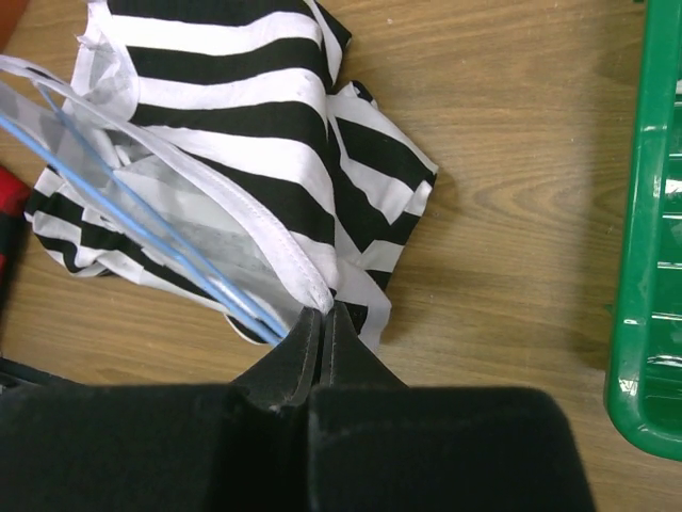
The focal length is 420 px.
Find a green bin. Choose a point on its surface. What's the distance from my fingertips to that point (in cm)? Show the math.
Where the fingertips would meet: pixel (326, 313), depth ≈ 14.9 cm
Green bin: pixel (643, 392), depth ≈ 16.2 cm
Forward = object depth − fingertip depth = 16.2 − 14.9 = 1.3 cm
Right of the fingertips ≈ 12.3 cm
Down from the fingertips ≈ 3.3 cm
Distance = √(forward² + right² + down²) = √(1.3² + 12.3² + 3.3²) = 12.8 cm
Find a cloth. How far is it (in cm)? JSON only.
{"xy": [228, 80], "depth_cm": 25.1}
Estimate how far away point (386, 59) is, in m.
0.26
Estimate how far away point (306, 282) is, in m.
0.14
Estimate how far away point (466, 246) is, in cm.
24.4
